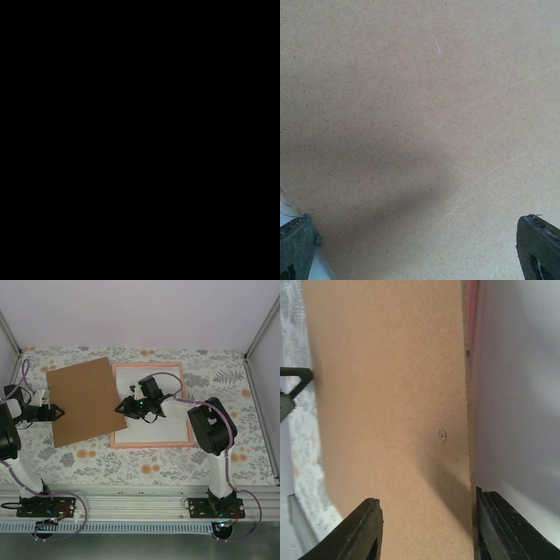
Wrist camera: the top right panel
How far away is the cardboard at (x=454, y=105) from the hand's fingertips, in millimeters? ~71 mm.
